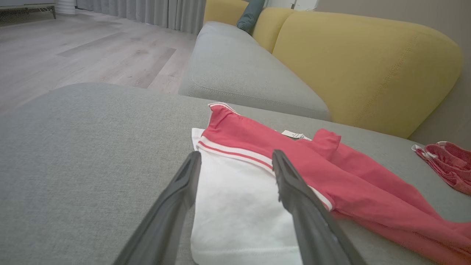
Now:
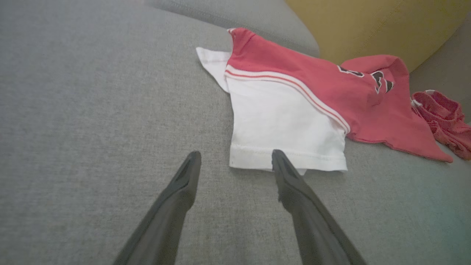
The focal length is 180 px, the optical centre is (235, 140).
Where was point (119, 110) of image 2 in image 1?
hidden
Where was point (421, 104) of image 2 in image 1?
[436, 156]
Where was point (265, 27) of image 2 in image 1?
[278, 98]
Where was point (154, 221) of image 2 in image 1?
on the gripper
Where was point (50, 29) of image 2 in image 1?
[126, 128]
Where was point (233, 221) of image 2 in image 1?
out of view
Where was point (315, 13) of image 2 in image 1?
[320, 79]
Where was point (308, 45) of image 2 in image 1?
[317, 107]
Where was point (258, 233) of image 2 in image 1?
out of view
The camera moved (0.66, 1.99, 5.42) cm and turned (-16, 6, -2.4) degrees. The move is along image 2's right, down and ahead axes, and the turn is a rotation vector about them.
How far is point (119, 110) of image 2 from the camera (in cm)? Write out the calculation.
In image 1: hidden, so can't triangulate
Depth by eye ≈ 13.6 cm
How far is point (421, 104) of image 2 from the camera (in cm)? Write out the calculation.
In image 1: (436, 156)
Lens distortion: too large to triangulate
Depth by eye ≈ 38.2 cm
